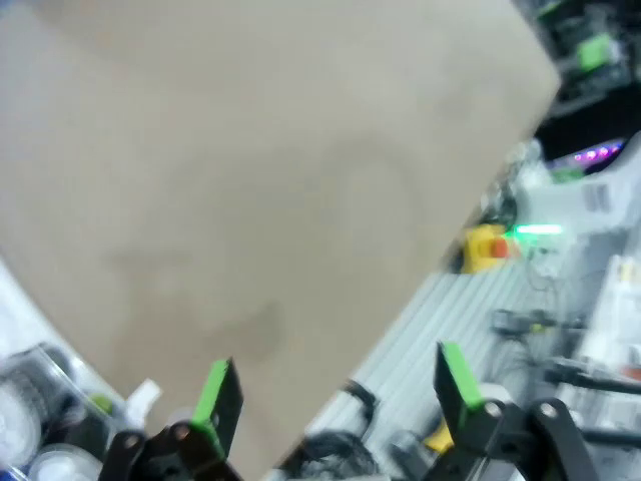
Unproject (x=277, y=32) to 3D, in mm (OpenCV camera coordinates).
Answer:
(-58, -264, 364)

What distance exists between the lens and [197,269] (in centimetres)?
32.3

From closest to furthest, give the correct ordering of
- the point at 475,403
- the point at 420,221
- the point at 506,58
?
the point at 475,403, the point at 420,221, the point at 506,58

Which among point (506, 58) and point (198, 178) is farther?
point (506, 58)

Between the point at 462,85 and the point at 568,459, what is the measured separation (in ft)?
1.813

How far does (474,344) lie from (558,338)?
13.87 inches

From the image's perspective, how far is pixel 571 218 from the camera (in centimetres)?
60.0

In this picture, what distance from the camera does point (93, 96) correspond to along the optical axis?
0.912 ft

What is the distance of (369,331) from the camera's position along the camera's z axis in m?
0.403

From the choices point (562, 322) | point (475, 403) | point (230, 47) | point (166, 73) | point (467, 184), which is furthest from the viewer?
point (562, 322)

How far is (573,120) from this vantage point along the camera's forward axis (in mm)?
1912

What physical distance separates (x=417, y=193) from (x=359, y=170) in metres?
0.087

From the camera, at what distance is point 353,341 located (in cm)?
39.3

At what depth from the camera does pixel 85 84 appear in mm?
273

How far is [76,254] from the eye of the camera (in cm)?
27.2

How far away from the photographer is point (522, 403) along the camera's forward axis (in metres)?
0.755

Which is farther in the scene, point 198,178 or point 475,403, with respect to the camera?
point 198,178

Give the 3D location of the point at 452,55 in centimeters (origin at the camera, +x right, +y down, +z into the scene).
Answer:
(19.7, -32.2, 48.9)

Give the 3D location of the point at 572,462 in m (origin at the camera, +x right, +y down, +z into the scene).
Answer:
(0.063, 0.052, 0.068)

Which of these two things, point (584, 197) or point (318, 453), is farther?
point (584, 197)

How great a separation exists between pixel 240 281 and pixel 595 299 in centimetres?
103.5

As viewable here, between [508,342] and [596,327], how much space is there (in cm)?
30.4

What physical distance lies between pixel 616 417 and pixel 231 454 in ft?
3.695
